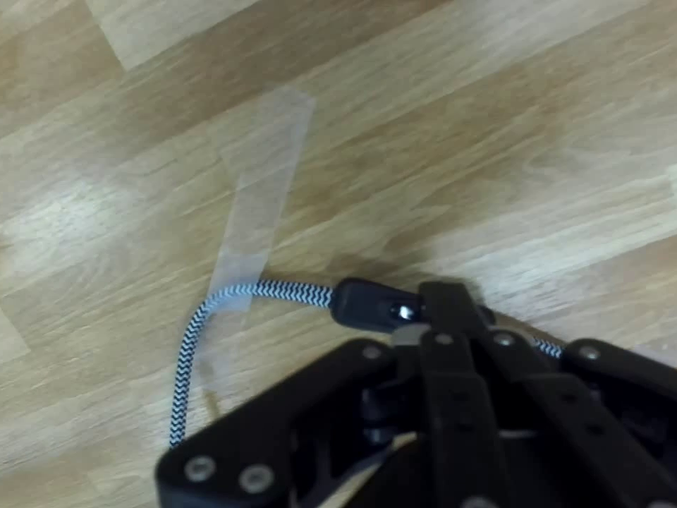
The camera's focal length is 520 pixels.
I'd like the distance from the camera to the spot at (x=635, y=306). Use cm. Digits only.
18.9

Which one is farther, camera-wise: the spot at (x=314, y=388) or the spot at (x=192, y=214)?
spot at (x=192, y=214)

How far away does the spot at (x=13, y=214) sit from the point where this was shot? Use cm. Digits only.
20.1

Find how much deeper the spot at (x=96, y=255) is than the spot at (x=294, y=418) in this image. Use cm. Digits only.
10.5

